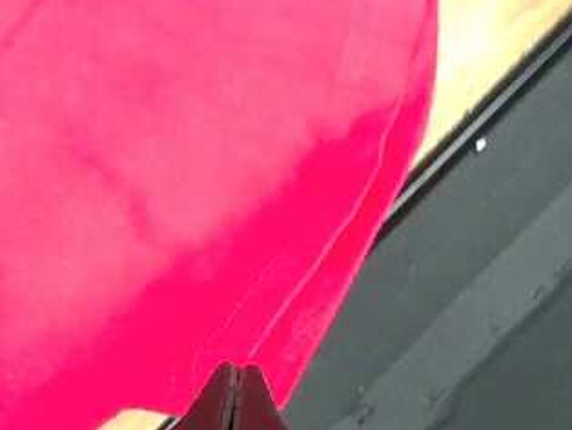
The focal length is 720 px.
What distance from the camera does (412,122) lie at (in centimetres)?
25.7

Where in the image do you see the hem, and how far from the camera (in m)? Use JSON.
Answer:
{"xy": [281, 285], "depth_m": 0.242}

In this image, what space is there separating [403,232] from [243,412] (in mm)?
166

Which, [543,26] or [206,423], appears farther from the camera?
[543,26]

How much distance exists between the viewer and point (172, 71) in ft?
0.792

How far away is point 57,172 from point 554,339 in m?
0.201

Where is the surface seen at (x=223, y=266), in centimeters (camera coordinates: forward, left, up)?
(24.5, 2.2, -1.8)

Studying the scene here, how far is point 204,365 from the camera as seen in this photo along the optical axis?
23.9 centimetres

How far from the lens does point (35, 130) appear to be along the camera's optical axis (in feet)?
0.757

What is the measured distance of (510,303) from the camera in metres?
0.280

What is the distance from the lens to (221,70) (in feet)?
0.806

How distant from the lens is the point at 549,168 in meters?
0.281

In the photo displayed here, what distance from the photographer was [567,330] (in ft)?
0.942

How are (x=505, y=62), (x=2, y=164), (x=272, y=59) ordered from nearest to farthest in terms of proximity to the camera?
(x=2, y=164) → (x=272, y=59) → (x=505, y=62)

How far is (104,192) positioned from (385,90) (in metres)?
0.104

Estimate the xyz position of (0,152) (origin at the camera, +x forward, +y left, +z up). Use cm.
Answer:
(22.8, 9.1, 2.0)

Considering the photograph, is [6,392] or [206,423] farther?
[6,392]
